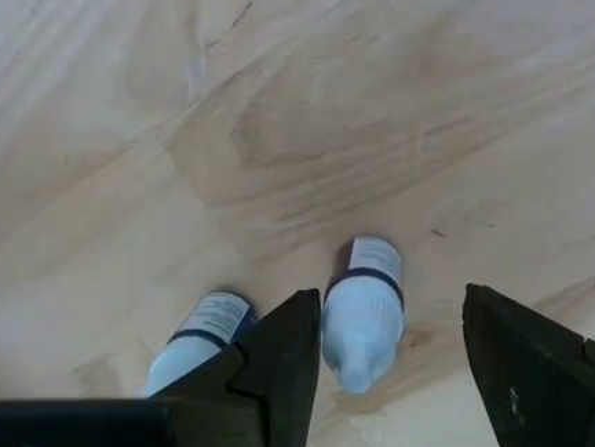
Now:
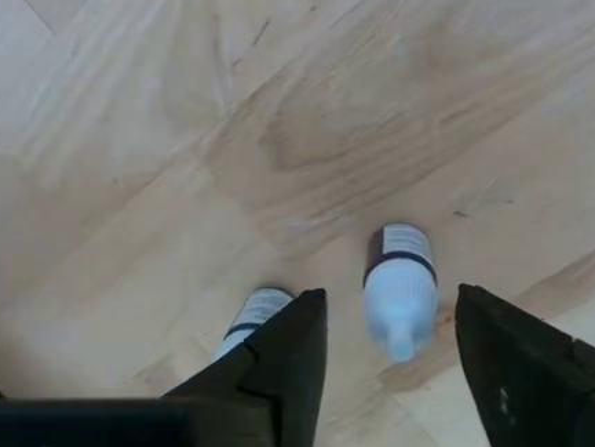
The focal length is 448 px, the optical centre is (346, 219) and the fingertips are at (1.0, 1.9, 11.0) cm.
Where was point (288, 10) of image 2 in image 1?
out of view
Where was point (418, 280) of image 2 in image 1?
[382, 301]
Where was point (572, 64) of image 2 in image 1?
[570, 88]
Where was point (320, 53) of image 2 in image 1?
[304, 44]
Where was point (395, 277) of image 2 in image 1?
[359, 296]
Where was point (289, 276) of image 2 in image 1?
[248, 282]
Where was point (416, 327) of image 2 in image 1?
[375, 353]
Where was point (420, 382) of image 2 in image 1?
[377, 406]
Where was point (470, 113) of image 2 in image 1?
[457, 127]
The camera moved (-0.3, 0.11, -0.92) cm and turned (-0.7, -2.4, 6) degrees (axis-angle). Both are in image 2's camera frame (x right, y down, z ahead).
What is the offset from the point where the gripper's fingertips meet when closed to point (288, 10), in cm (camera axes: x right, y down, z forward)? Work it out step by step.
Match in image 1: out of view, so can't triangulate
Depth ≈ 11.3 cm
Right of the camera = (x - centre x) · depth / focal length = (288 - 346) · 11.3 / 448 = -1.5 cm
Down from the camera = (y - centre y) · depth / focal length = (10 - 219) · 11.3 / 448 = -5.3 cm
From the fingertips = (right, down, depth) - fingertips = (-1.5, -5.3, 11.3) - (1.0, 1.9, 11.0) = (-2.5, -7.2, 0.3) cm
Between the fingers? no
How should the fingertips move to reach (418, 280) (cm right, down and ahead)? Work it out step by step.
Match in image 1: (382, 301)
Lens distortion: small
With the camera's turn undone = (382, 301) rotated by (0.7, 2.4, -6) degrees = (409, 291)
Disparity in y = 291 - 280 = 11 px
Pixels from centre = 291 - 219 = 72 px
Depth = (focal length · move down - pixels from centre · move ahead) / disparity = (448 · 0.11 - 72 · (-0.92)) / 11 = (49.28 - (-66.24)) / 11 = 115.52 / 11 = 10.5 cm
Right of the camera = (x - centre x) · depth / focal length = (418 - 346) · 10.5 / 448 = 1.7 cm
Down from the camera = (y - centre y) · depth / focal length = (280 - 219) · 10.5 / 448 = 1.4 cm
From the fingertips = (right, down, depth) - fingertips = (1.7, 1.4, 10.5) - (1.0, 1.9, 11.0) = (0.7, -0.5, -0.5) cm
Between the fingers? yes
